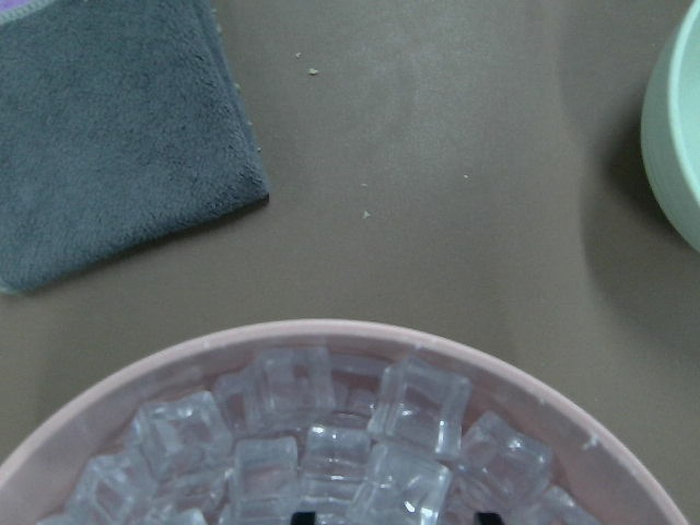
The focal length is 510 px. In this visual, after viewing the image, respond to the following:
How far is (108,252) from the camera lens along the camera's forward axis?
21.5cm

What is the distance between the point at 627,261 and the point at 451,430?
12.5 cm

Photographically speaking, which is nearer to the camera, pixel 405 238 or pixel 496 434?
pixel 496 434

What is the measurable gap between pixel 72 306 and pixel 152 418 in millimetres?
99

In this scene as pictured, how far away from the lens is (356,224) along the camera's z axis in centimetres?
22.3

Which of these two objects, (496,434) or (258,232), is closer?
(496,434)

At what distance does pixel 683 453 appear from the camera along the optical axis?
0.701 ft

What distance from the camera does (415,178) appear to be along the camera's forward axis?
0.737ft

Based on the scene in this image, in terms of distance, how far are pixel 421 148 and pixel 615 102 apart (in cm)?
8.9

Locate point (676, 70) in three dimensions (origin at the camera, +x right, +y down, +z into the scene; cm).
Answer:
(10.7, -6.3, 16.5)

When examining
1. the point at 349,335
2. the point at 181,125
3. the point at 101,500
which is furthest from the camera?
the point at 181,125

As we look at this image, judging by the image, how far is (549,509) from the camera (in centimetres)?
15.7

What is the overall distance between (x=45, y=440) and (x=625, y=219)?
0.226 m

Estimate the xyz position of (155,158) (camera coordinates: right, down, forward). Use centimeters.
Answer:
(-8.3, -4.4, 21.5)

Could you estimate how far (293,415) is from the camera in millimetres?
154

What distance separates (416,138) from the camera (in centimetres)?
22.6

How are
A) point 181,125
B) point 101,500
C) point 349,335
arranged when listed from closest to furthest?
point 349,335, point 101,500, point 181,125

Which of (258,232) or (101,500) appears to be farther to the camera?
(258,232)

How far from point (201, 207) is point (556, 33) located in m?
0.176

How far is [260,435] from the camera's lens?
161 millimetres

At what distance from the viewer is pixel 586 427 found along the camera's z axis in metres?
0.116

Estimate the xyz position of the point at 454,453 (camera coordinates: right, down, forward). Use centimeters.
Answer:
(3.2, 5.9, 15.6)

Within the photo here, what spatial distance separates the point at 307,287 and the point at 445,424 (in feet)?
0.305
